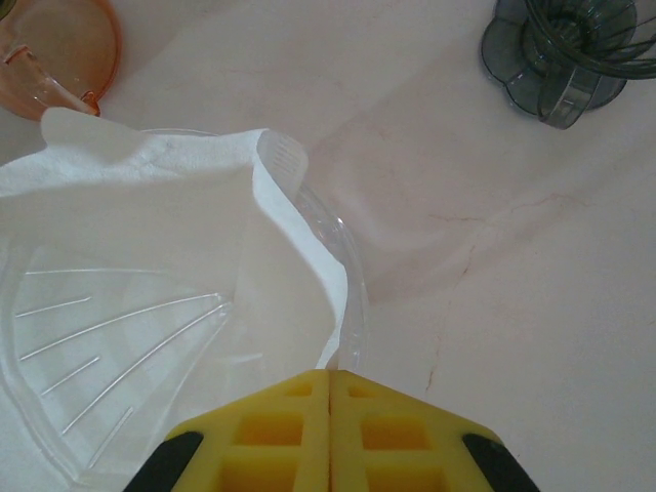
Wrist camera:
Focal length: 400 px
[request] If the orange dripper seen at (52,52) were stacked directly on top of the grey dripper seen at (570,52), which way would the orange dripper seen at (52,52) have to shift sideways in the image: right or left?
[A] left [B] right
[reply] B
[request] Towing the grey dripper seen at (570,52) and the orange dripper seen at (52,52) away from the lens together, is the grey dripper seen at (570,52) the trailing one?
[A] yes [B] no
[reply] A
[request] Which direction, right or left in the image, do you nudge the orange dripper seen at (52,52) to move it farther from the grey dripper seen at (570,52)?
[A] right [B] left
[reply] B
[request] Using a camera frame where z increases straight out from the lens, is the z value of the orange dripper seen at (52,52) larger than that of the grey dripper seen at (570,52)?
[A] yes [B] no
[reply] A
